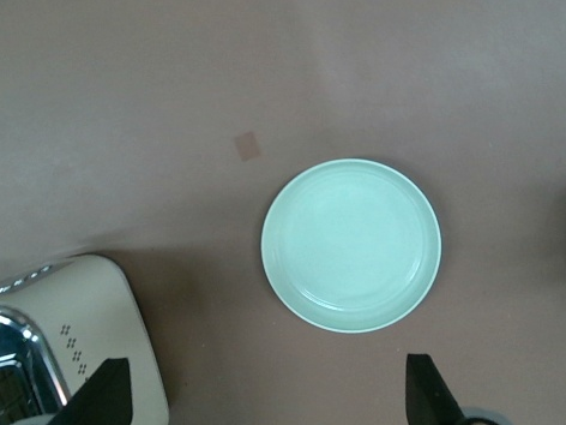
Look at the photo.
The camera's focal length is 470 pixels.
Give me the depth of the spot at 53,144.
The depth is 55cm.
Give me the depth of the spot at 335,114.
The depth is 51cm.
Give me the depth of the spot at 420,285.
The depth is 52cm.
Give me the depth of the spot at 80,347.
The depth is 44cm.
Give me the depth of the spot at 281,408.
The depth is 59cm.
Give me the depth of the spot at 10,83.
The depth is 54cm.
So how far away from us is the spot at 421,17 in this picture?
Its depth is about 49cm.
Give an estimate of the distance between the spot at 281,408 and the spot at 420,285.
23cm or so.
